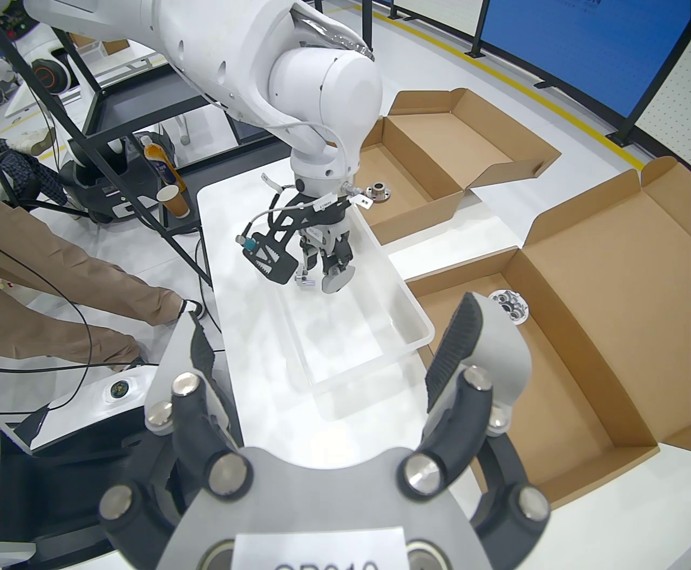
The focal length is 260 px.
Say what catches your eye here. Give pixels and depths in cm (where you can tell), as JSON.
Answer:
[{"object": "paper cup", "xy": [175, 198], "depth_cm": 81.5}, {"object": "clear plastic tray", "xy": [420, 324]}, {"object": "bottle", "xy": [159, 160], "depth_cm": 87.7}, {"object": "flange", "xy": [377, 192], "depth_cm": 57.2}]

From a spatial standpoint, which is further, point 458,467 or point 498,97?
point 498,97

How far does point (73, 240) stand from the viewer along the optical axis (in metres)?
1.425

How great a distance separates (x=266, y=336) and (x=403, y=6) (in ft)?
11.191

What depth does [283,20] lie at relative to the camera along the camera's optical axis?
22.0cm

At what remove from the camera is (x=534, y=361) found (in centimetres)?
38.5

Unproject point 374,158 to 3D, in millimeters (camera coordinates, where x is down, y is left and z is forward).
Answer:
(-310, -93, 647)

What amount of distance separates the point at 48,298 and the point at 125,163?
0.824 meters

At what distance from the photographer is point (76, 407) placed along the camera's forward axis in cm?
65.2

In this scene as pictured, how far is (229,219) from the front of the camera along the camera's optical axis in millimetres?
581

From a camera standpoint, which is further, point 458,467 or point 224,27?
point 224,27

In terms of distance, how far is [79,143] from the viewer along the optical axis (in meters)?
0.573

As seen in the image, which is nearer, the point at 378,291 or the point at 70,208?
the point at 378,291

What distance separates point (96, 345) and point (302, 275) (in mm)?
908

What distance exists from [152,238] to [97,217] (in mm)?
347

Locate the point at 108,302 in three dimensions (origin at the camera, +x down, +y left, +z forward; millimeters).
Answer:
(70, 800, 882)

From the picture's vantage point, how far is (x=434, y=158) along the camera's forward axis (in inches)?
21.76

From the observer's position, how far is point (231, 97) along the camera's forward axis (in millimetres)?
233
